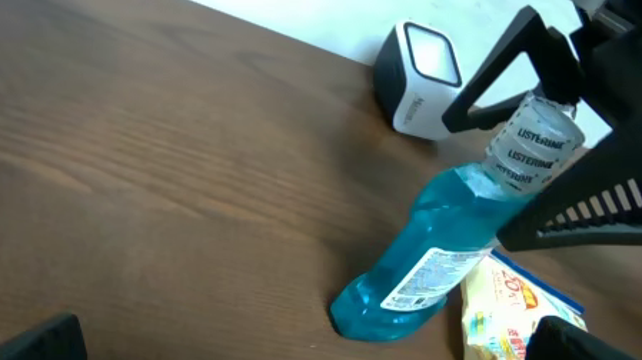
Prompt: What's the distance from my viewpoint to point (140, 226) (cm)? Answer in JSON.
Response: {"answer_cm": 28.8}

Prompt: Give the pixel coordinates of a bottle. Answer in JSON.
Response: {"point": [443, 252]}

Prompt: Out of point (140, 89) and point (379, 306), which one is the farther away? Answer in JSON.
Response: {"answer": "point (140, 89)"}

